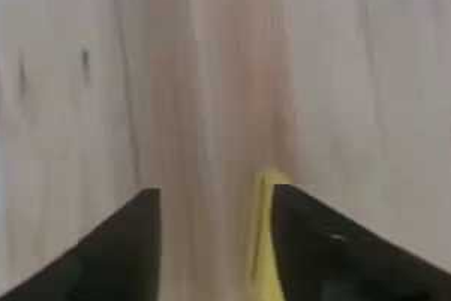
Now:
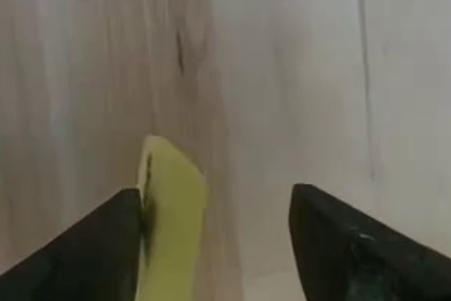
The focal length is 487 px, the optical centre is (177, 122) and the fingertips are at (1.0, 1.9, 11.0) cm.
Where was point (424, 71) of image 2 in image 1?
[418, 142]
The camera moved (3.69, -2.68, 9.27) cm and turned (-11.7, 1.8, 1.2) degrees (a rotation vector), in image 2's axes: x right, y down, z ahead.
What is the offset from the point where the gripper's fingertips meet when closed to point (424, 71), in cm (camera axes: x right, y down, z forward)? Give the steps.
Match in image 1: (418, 142)
Lens distortion: small
Without the rotation = (418, 142) rotated by (11.7, -1.8, -1.2) degrees = (402, 37)
Parallax in y = 37 - 71 = -34 px
Pixels from centre = 37 - 122 = -85 px
Depth = (focal length × move down - pixels from centre × move ahead) / parallax = (487 × (-2.68) - (-85) × 9.27) / (-34) = (-1305.16 - (-787.95)) / (-34) = -517.21 / (-34) = 15.2 cm
Right of the camera = (x - centre x) × depth / focal length = (424 - 177) × 15.2 / 487 = 7.7 cm
Down from the camera = (y - centre y) × depth / focal length = (71 - 122) × 15.2 / 487 = -1.6 cm
From the fingertips = (right, down, depth) - fingertips = (7.7, -1.6, 15.2) - (1.0, 1.9, 11.0) = (6.7, -3.5, 4.2) cm
Between the fingers? no
